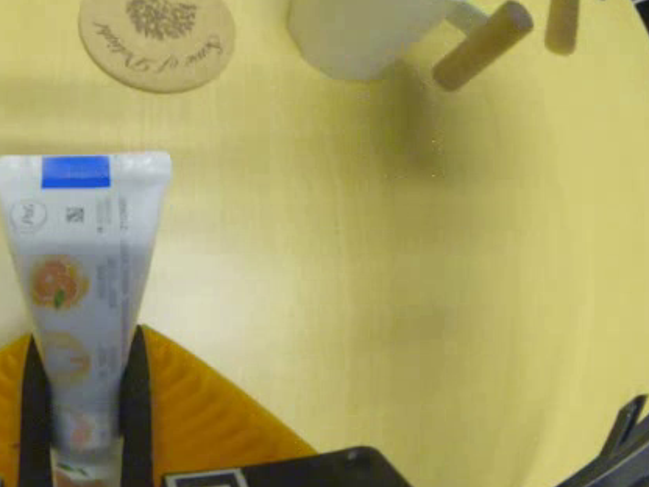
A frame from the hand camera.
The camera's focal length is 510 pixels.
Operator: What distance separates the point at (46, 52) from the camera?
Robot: 9.1 inches
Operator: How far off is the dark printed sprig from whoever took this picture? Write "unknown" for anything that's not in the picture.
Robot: 10.5 inches
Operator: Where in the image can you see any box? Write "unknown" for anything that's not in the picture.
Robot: unknown
